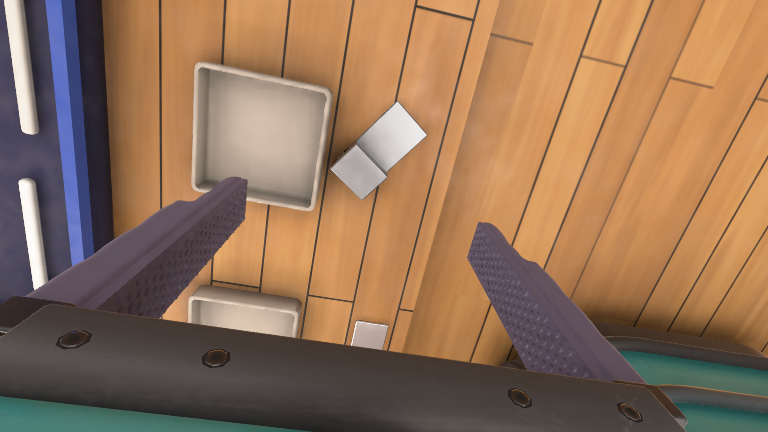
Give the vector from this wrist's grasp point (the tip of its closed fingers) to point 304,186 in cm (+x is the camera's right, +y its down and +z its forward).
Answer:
(-7.8, -3.6, 20.9)

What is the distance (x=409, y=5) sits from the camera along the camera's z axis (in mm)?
360

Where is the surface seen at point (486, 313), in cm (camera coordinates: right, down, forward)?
(15.8, 15.0, 56.6)

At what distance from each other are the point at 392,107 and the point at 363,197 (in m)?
0.101

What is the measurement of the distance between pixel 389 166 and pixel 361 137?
0.045 metres

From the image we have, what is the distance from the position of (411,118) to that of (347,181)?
0.317 feet

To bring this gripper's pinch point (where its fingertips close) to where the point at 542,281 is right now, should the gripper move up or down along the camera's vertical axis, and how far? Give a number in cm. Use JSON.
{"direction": "down", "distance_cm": 2.4}

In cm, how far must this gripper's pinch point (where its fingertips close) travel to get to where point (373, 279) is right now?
27.2

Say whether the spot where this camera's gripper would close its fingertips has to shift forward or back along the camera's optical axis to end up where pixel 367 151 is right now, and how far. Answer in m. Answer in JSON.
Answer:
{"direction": "forward", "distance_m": 0.199}

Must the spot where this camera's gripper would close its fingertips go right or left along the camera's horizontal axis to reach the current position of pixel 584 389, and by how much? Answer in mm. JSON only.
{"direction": "right", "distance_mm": 55}

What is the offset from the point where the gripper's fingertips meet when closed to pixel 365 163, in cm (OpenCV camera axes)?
(-0.8, -5.8, 18.0)

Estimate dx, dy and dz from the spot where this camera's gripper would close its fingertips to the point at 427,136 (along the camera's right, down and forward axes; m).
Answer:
(0.060, -0.090, 0.198)

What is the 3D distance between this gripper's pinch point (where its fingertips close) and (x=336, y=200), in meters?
0.226

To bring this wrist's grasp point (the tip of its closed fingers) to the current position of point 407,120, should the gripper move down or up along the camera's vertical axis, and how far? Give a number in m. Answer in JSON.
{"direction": "up", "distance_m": 0.105}

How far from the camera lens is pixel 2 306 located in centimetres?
7.9

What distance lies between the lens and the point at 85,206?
1.203 feet

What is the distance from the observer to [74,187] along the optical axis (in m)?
0.351

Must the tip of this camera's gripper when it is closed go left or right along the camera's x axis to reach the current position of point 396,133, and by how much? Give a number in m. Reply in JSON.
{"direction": "right", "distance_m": 0.025}

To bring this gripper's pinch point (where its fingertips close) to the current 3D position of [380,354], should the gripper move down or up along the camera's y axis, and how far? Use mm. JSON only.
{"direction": "down", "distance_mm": 26}

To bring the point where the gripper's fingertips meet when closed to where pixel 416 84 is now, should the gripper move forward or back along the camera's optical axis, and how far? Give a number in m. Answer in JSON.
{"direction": "forward", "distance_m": 0.179}
